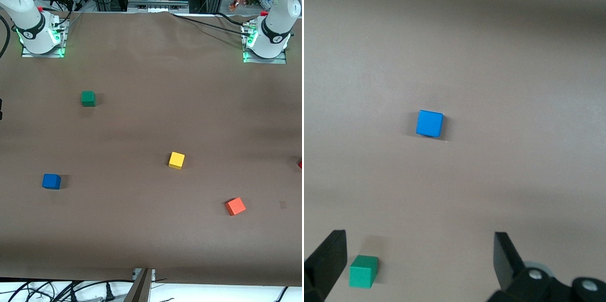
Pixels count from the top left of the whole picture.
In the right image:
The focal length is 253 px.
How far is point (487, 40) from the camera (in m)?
0.552
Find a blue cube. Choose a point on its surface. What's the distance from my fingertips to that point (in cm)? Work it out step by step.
Where the fingertips would meet: at (422, 238), depth: about 16.4 cm
Blue cube: at (430, 123), depth: about 53.8 cm
Forward = object depth - fingertip depth = 53.8 - 16.4 = 37.4 cm
Right of the fingertips: about -0.9 cm
Down from the fingertips: about -10.8 cm
Distance = sqrt(forward^2 + right^2 + down^2) = sqrt(37.4^2 + (-0.9)^2 + (-10.8)^2) = 38.9 cm
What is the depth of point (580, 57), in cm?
54.7
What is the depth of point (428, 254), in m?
0.594
